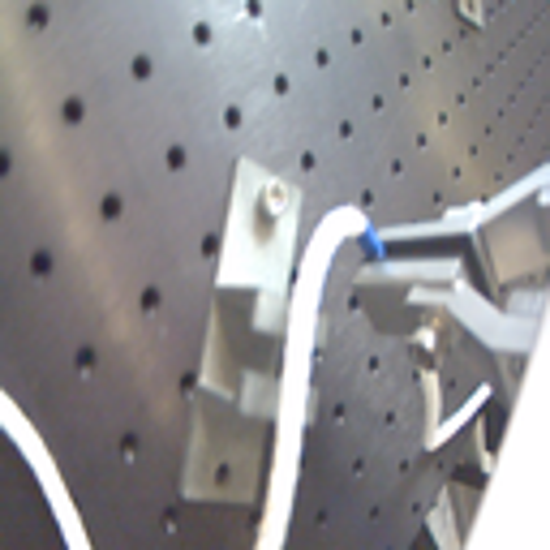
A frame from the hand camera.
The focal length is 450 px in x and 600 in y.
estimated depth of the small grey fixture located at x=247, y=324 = 13.0 cm
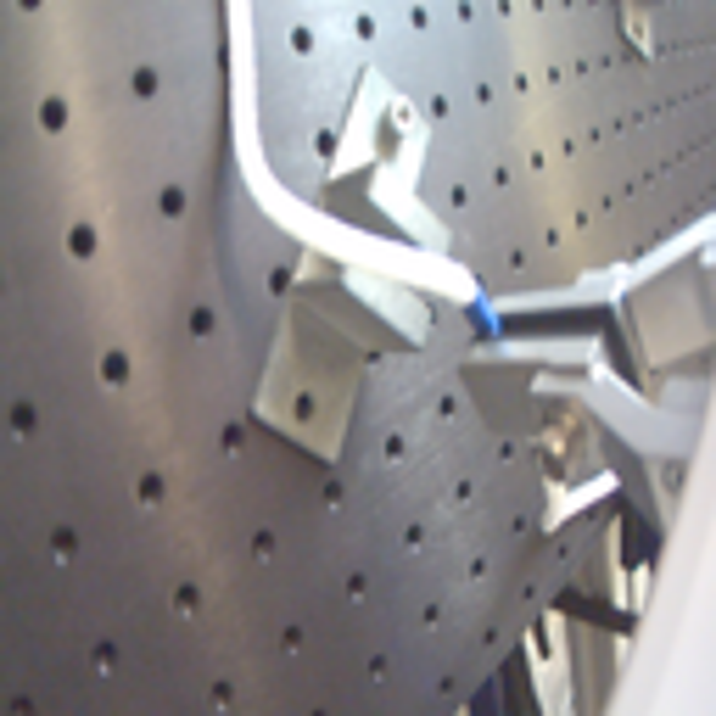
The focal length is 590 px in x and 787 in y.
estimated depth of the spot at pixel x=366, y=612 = 17.7 cm
